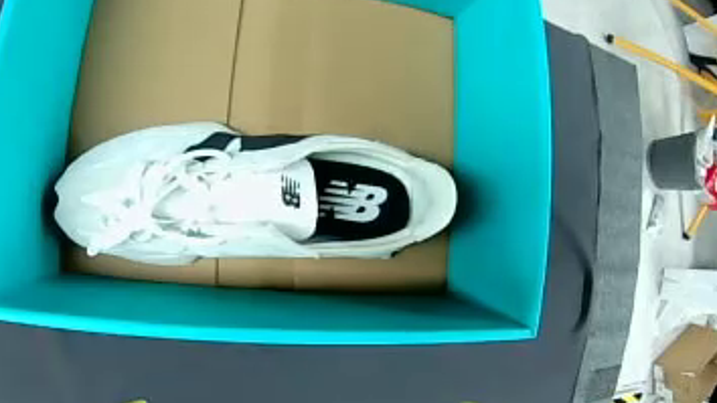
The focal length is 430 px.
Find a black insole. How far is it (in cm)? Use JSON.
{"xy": [363, 203], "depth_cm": 31.8}
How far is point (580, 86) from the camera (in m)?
0.40
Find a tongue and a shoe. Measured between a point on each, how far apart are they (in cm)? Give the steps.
Tongue: at (250, 197), depth ~ 26.5 cm
Shoe: at (175, 193), depth ~ 26.5 cm
Gap across the image ~ 5.0 cm
Depth gap = 26.5 - 26.5 = 0.0 cm
Straight-line distance = sqrt(gap across the image**2 + depth gap**2) = sqrt(5.0**2 + 0.0**2) = 5.0 cm
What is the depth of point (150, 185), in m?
0.26
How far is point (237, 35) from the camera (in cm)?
33.8
